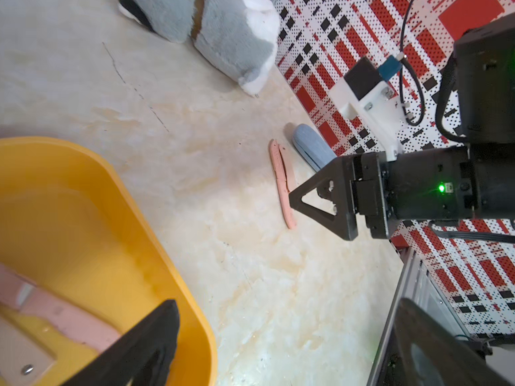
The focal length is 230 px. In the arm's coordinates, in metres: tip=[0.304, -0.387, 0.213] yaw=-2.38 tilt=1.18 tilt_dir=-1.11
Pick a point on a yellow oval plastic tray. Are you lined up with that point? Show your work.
Yellow oval plastic tray: pixel (51, 216)
Going straight down, the gripper lands at: (169, 334)
Offset right in the picture ≈ -0.127 m
Offset up in the picture ≈ 0.083 m
Picture right, in the arm's axes = (cos(yaw), sin(yaw)) = (cos(-2.38), sin(-2.38)) = (-0.724, -0.690)
Picture up, in the arm's axes = (-sin(yaw), cos(yaw)) = (0.690, -0.724)
Move = offset right * picture right + offset up * picture up = -0.127 * (-0.724, -0.690) + 0.083 * (0.690, -0.724) = (0.149, 0.028) m
Goal = tip + move = (0.304, -0.387) + (0.149, 0.028) = (0.453, -0.359) m
Length of the move = sqrt(0.149^2 + 0.028^2) = 0.152 m
Lined up (within 0.02 m)? 0.152 >= 0.02, so no
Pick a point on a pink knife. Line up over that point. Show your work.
Pink knife: pixel (69, 316)
Going straight down, the gripper lands at: (169, 334)
Offset right in the picture ≈ -0.082 m
Offset up in the picture ≈ 0.009 m
Picture right, in the arm's axes = (cos(yaw), sin(yaw)) = (cos(-2.38), sin(-2.38)) = (-0.724, -0.690)
Picture up, in the arm's axes = (-sin(yaw), cos(yaw)) = (0.690, -0.724)
Move = offset right * picture right + offset up * picture up = -0.082 * (-0.724, -0.690) + 0.009 * (0.690, -0.724) = (0.066, 0.050) m
Goal = tip + move = (0.304, -0.387) + (0.066, 0.050) = (0.370, -0.337) m
Length of the move = sqrt(0.066^2 + 0.050^2) = 0.083 m
Lined up before moving (within 0.02 m)? 0.083 >= 0.02, so no
